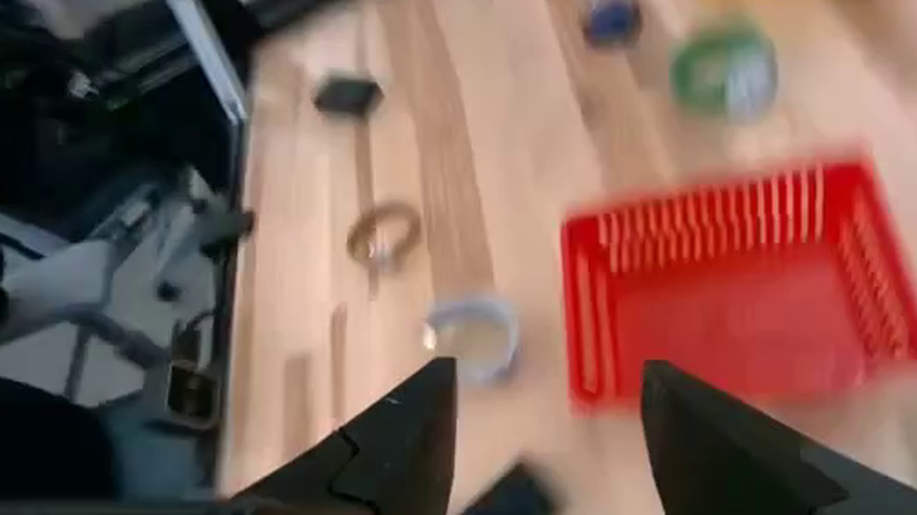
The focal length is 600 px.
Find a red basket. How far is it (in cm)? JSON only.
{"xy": [735, 278], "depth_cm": 33.5}
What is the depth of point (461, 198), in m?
0.445
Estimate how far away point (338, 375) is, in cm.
42.0
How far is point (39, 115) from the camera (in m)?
0.689
